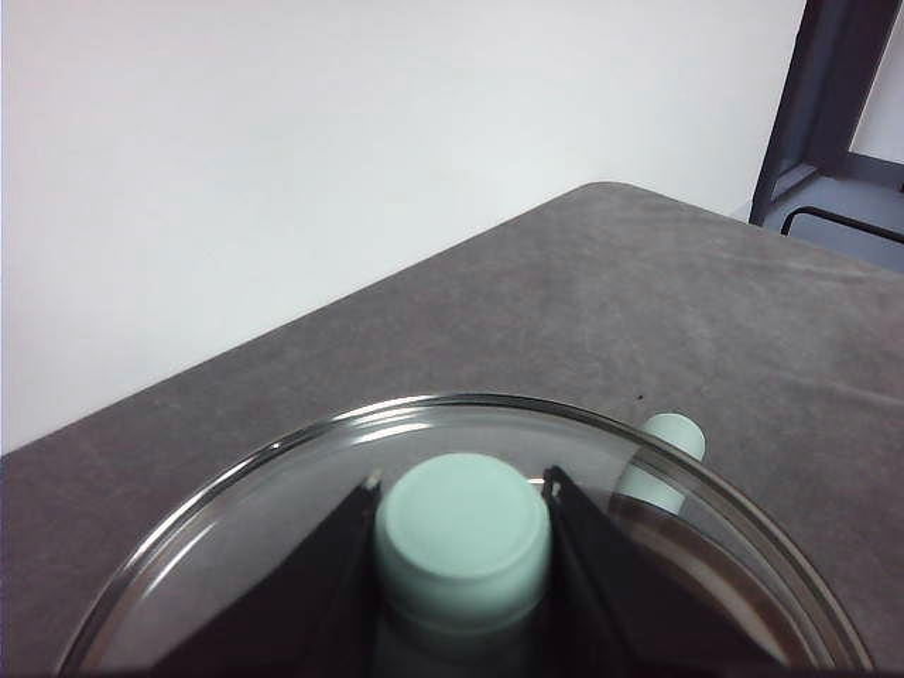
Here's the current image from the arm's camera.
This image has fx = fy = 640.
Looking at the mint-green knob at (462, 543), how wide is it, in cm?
2.8cm
